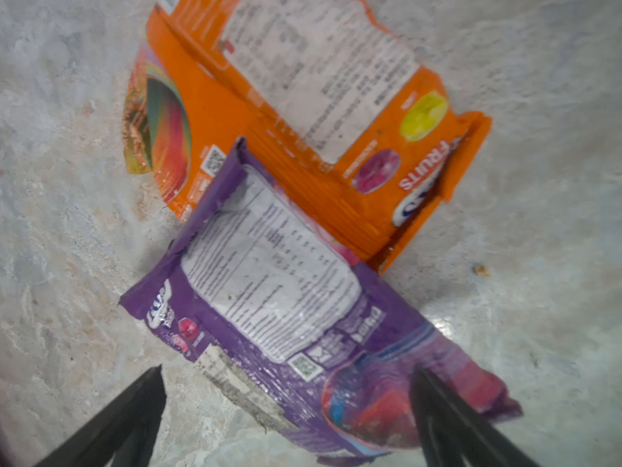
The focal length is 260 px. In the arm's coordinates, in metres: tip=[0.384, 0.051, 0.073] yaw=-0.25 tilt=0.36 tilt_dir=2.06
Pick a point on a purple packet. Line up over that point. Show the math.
Purple packet: at (262, 299)
Spot straight below the gripper: (292, 360)
Gap right in the image ~ -0.011 m
Gap up in the image ~ 0.025 m
Image right, in the arm's axes = (cos(yaw), sin(yaw)) = (cos(-0.25), sin(-0.25)) = (0.969, -0.247)
Image up, in the arm's axes = (-sin(yaw), cos(yaw)) = (0.247, 0.969)
Move = gap right * image right + gap up * image up = -0.011 * (0.969, -0.247) + 0.025 * (0.247, 0.969) = (-0.004, 0.027) m
Target = tip + move = (0.384, 0.051) + (-0.004, 0.027) = (0.380, 0.078) m
Length of the move = sqrt((-0.004)**2 + 0.027**2) = 0.027 m
Lined up before moving (within 0.02 m)? 0.027 >= 0.02, so no
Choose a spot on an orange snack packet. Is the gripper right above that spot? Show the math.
Orange snack packet: at (353, 129)
Spot straight below the gripper: (292, 360)
Gap right in the image ~ 0.020 m
Gap up in the image ~ 0.084 m
Image right, in the arm's axes = (cos(yaw), sin(yaw)) = (cos(-0.25), sin(-0.25)) = (0.969, -0.247)
Image up, in the arm's axes = (-sin(yaw), cos(yaw)) = (0.247, 0.969)
Move = gap right * image right + gap up * image up = 0.020 * (0.969, -0.247) + 0.084 * (0.247, 0.969) = (0.040, 0.076) m
Target = tip + move = (0.384, 0.051) + (0.040, 0.076) = (0.424, 0.127) m
Length of the move = sqrt(0.040**2 + 0.076**2) = 0.086 m
Lined up (within 0.02 m)? 0.086 >= 0.02, so no
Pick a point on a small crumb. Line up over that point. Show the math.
Small crumb: at (480, 269)
Spot straight below the gripper: (292, 360)
Gap right in the image ~ 0.082 m
Gap up in the image ~ 0.027 m
Image right, in the arm's axes = (cos(yaw), sin(yaw)) = (cos(-0.25), sin(-0.25)) = (0.969, -0.247)
Image up, in the arm's axes = (-sin(yaw), cos(yaw)) = (0.247, 0.969)
Move = gap right * image right + gap up * image up = 0.082 * (0.969, -0.247) + 0.027 * (0.247, 0.969) = (0.086, 0.006) m
Target = tip + move = (0.384, 0.051) + (0.086, 0.006) = (0.470, 0.057) m
Length of the move = sqrt(0.086**2 + 0.006**2) = 0.086 m
Lined up before moving (within 0.02 m)? 0.086 >= 0.02, so no
